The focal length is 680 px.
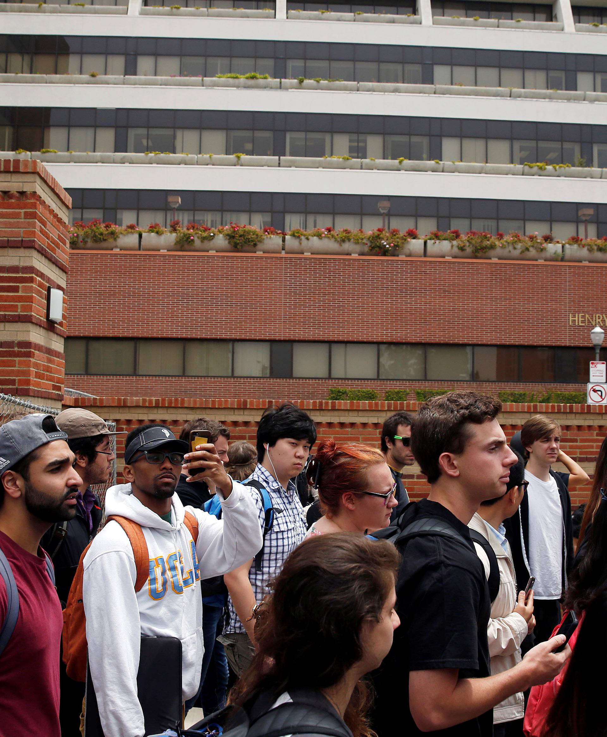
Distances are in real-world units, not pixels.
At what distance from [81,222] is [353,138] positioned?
1180 centimetres

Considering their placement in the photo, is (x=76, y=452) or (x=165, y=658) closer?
(x=165, y=658)

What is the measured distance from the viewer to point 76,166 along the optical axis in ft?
89.9

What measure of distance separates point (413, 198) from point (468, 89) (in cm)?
563

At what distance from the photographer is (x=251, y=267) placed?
23.6 metres

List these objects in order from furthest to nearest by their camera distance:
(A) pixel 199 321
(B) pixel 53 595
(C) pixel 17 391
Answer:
(A) pixel 199 321 → (C) pixel 17 391 → (B) pixel 53 595

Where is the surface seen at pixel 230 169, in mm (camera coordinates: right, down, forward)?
(-2931, -8011, 27422)

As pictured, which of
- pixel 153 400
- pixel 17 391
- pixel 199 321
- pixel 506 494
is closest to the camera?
pixel 506 494

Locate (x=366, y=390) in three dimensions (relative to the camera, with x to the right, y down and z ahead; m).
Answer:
(2.12, 0.75, 22.77)

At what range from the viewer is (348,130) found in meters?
28.7

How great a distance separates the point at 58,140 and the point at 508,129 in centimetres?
1903

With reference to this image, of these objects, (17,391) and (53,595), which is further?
(17,391)

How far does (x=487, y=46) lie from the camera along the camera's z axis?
30.1 m

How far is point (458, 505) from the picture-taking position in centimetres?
266

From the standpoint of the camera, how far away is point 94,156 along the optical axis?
90.0 feet

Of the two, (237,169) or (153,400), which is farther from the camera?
(237,169)

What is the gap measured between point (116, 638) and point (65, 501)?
0.61m

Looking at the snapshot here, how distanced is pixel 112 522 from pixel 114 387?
69.9 feet

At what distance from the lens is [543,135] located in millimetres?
29281

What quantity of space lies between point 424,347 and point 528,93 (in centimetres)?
1315

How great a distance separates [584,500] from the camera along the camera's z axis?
12.0 m

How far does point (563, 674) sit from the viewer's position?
104 inches

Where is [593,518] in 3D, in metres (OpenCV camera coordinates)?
(1.17, 0.61, 2.75)
